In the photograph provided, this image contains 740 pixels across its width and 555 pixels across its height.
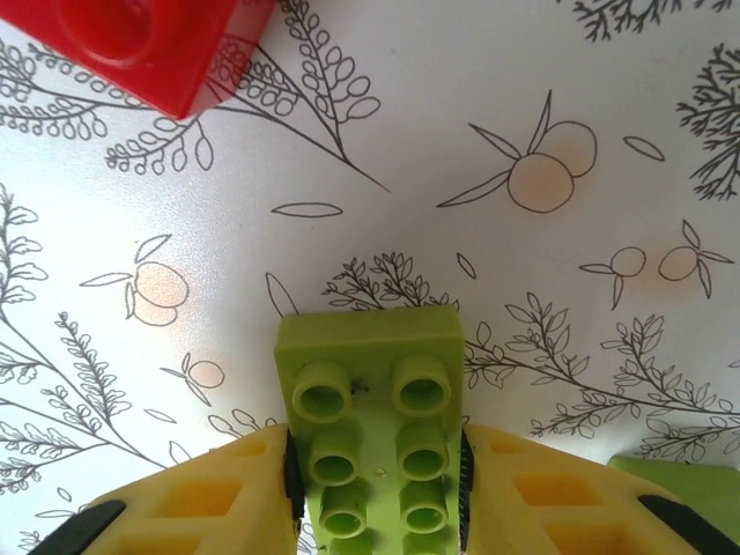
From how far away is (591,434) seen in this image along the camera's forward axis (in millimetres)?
98

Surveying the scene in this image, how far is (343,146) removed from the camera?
68mm

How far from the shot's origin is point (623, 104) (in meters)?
0.066

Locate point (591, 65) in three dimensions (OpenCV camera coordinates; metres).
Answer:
(0.031, -0.030, 0.063)

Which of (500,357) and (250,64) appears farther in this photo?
(500,357)

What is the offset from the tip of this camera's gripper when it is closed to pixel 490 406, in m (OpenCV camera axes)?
(0.023, -0.009, 0.000)

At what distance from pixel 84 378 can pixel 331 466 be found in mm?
52

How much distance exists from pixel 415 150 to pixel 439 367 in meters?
0.034

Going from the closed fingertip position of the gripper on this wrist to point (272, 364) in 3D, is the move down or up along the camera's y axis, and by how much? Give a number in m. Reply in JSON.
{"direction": "up", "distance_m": 0.019}

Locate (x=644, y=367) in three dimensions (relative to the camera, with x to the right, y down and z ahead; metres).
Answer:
(0.054, 0.018, 0.089)

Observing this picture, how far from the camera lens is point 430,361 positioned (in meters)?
0.073

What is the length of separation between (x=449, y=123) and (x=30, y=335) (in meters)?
0.084

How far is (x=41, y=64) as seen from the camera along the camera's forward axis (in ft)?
0.203

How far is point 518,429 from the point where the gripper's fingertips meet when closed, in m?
0.030

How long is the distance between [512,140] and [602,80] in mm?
15

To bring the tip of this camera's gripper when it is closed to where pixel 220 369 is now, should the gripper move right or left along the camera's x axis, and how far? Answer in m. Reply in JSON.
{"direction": "left", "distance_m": 0.031}

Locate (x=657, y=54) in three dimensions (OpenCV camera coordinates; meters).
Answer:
(0.040, -0.031, 0.063)

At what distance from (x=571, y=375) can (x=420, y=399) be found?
3.5 centimetres

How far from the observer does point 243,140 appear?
67 mm

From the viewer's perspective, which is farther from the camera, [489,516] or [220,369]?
[220,369]

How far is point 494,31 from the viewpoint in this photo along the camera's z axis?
6.1 centimetres

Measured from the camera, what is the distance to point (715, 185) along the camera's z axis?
0.072 m

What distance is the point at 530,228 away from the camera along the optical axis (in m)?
0.075
